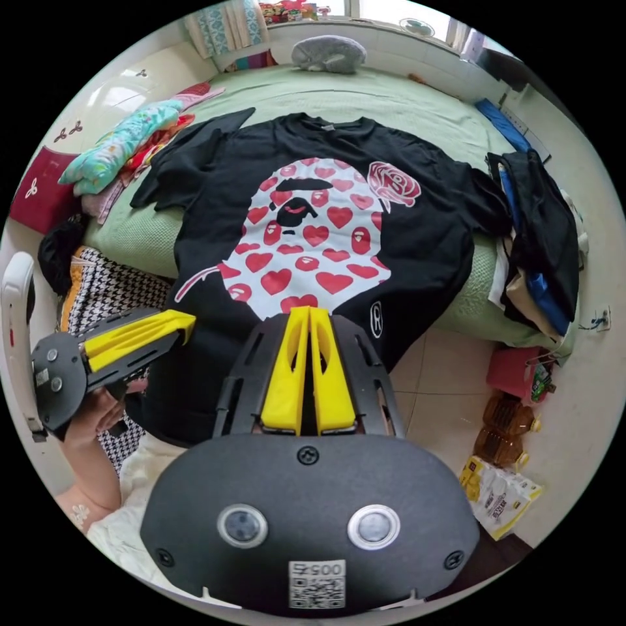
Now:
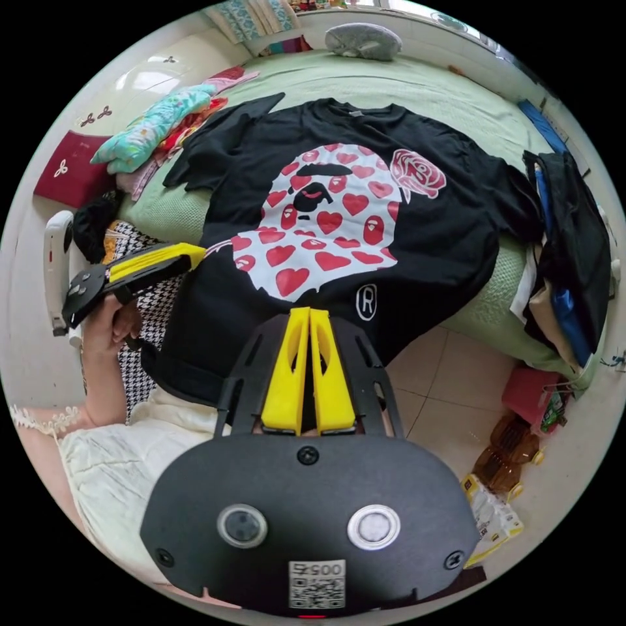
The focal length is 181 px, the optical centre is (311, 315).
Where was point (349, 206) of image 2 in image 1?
[335, 219]
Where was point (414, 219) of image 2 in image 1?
[397, 227]
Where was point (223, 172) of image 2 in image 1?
[197, 189]
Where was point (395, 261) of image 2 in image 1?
[389, 272]
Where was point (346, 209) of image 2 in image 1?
[332, 222]
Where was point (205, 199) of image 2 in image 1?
[177, 219]
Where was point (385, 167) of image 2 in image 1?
[363, 180]
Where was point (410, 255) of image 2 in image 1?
[398, 261]
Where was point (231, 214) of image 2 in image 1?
[206, 232]
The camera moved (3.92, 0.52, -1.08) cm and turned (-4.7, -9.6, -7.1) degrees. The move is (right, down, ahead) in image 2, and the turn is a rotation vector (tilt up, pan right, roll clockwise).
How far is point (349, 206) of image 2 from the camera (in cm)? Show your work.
Same point in image 1: (335, 219)
Lens distortion: too large to triangulate
Depth ≈ 24.7 cm
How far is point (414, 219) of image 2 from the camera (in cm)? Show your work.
Same point in image 1: (397, 227)
Lens distortion: too large to triangulate
Depth ≈ 22.3 cm
